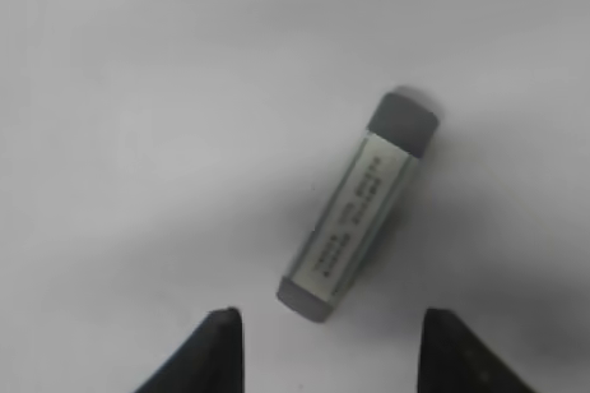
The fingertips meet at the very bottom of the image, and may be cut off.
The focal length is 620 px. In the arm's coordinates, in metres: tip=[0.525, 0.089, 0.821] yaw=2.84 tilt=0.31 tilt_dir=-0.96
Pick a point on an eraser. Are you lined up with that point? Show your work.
Eraser: at (358, 204)
Where the gripper would land: (371, 289)
Offset right in the picture ≈ -0.002 m
Offset up in the picture ≈ 0.026 m
Picture right, in the arm's axes = (cos(yaw), sin(yaw)) = (cos(2.84), sin(2.84)) = (-0.955, 0.297)
Picture up, in the arm's axes = (-sin(yaw), cos(yaw)) = (-0.297, -0.955)
Move = offset right × picture right + offset up × picture up = -0.002 × (-0.955, 0.297) + 0.026 × (-0.297, -0.955) = (-0.006, -0.025) m
Goal = tip + move = (0.525, 0.089) + (-0.006, -0.025) = (0.519, 0.064) m
Distance to move = √((-0.006)² + (-0.025)²) = 0.026 m
Lined up (within 0.02 m)? 0.026 ≥ 0.02, so no
